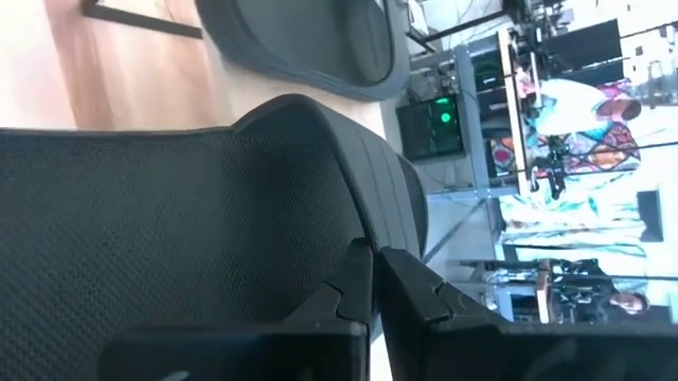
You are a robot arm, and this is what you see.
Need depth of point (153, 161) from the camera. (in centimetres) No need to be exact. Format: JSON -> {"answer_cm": 12}
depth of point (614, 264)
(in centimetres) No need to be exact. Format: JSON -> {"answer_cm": 390}
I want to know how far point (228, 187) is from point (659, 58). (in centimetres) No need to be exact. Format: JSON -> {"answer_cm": 467}
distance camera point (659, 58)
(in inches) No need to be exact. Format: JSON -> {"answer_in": 131}
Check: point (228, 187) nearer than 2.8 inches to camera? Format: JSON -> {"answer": false}
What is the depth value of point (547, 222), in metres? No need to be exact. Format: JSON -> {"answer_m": 4.80}
